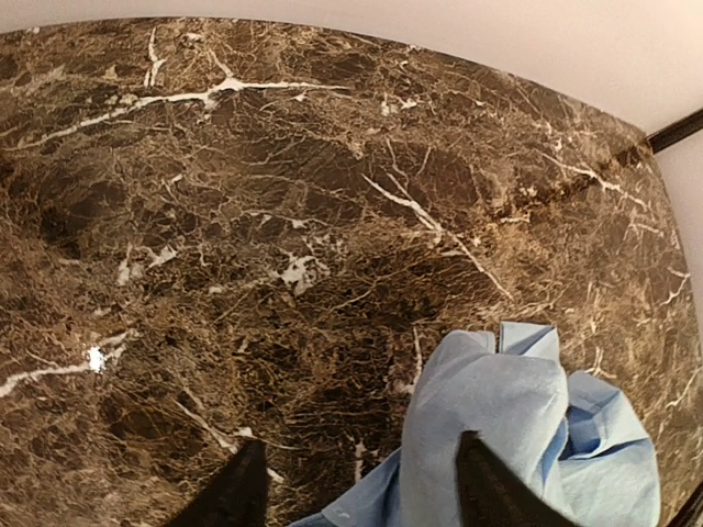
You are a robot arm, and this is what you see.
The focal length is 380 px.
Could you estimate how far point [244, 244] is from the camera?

0.248 m

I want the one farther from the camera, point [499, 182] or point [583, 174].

point [583, 174]

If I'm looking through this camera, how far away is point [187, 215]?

0.239 m

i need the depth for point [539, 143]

0.390 m

